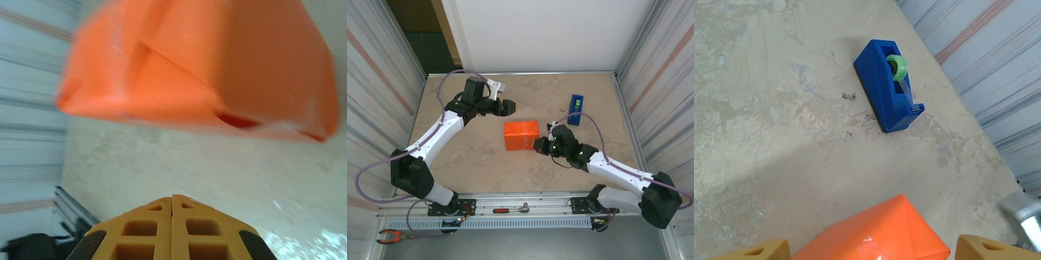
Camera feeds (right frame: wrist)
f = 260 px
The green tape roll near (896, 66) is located 385 mm from the end effector's fingertips.
